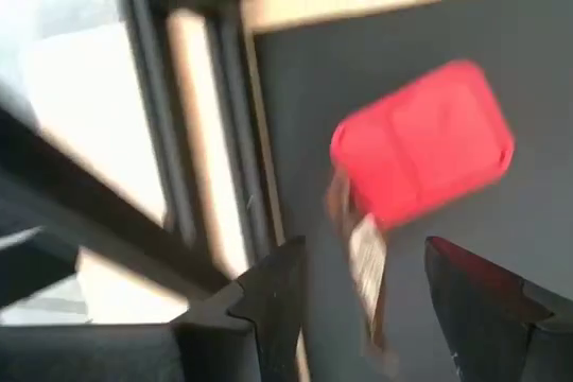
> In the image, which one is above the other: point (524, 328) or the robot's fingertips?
The robot's fingertips.
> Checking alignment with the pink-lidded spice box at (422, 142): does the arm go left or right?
Right.
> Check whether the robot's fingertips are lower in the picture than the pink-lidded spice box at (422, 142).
Yes.
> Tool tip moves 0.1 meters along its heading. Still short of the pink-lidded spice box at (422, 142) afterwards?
No.
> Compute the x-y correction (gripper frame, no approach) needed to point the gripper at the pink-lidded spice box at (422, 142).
0.026 meters to the right, 0.026 meters up.
